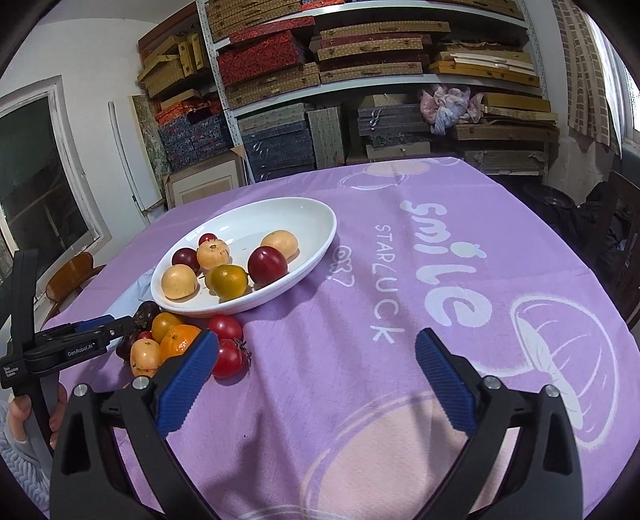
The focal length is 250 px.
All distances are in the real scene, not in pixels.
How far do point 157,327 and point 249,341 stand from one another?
3.93 inches

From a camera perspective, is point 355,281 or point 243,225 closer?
point 355,281

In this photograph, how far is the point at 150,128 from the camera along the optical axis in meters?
1.240

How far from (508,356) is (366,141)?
1298mm

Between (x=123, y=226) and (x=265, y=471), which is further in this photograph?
(x=123, y=226)

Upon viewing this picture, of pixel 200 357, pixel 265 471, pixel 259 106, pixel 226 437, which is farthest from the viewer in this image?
pixel 259 106

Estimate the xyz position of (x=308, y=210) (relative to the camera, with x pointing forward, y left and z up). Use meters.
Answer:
(0.355, 0.011, 0.078)

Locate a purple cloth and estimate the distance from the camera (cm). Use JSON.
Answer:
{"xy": [400, 280], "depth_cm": 22.8}

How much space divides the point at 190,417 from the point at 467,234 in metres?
0.356

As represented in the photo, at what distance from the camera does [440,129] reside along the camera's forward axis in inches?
37.62

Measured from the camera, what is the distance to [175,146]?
54.39 inches

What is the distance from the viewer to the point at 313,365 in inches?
6.94

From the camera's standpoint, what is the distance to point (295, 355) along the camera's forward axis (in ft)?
0.618

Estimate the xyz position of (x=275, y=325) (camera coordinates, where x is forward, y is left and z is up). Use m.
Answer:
(0.219, 0.037, -0.056)

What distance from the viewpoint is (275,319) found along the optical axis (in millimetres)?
225

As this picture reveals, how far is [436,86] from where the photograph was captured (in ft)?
3.044

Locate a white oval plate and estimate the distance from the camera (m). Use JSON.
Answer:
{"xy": [304, 212], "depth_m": 0.359}

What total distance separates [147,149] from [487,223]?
6.084 ft

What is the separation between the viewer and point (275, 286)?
0.208m
